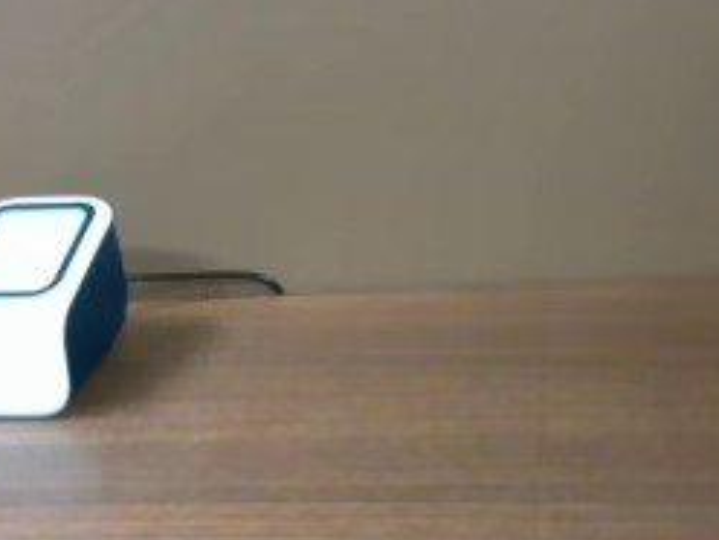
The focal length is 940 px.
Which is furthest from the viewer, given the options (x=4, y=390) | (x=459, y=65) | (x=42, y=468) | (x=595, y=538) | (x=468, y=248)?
(x=468, y=248)

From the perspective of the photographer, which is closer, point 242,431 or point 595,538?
point 595,538

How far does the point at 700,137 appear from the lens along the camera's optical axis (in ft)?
1.889

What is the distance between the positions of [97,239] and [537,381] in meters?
0.262

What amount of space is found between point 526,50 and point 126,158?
0.263 meters

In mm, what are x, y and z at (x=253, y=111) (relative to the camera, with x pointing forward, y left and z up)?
(600, 65, 98)

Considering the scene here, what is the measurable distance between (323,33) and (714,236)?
28.0 cm

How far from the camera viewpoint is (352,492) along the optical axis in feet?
1.411

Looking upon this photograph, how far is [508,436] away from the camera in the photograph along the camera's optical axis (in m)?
0.458

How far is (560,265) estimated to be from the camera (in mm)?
620

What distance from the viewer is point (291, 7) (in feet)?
1.874

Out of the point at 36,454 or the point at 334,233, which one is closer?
the point at 36,454

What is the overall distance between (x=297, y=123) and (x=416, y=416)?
21.4 centimetres

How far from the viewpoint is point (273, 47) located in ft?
1.910

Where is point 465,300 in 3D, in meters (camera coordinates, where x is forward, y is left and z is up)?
(0.611, -0.070, -0.020)

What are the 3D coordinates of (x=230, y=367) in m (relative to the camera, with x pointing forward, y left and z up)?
(0.555, 0.074, -0.057)

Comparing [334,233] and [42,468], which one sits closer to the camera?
[42,468]

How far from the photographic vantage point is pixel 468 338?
56.2 cm

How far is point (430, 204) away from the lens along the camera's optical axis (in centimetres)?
61.3

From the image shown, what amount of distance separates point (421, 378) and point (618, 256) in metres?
0.178

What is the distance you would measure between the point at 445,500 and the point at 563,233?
0.250 m

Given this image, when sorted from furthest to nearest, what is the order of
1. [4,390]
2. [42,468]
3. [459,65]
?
[459,65] > [4,390] > [42,468]

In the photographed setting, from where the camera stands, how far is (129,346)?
0.593 meters
